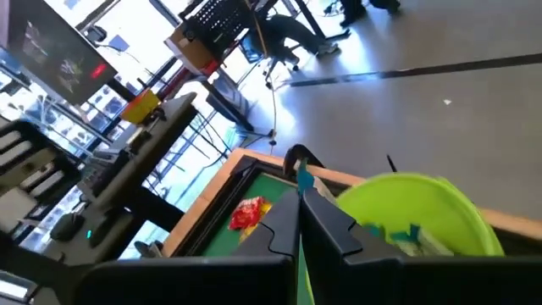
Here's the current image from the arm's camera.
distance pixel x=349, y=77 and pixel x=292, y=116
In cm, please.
I get 58 centimeters.
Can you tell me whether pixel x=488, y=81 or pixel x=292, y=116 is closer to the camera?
I'd say pixel x=488, y=81.
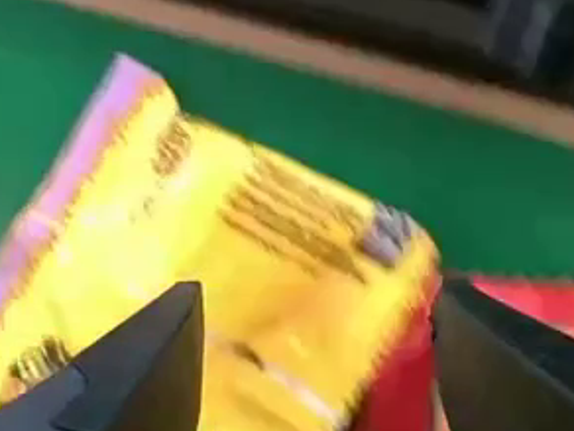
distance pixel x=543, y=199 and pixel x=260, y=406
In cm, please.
I get 7 centimeters.
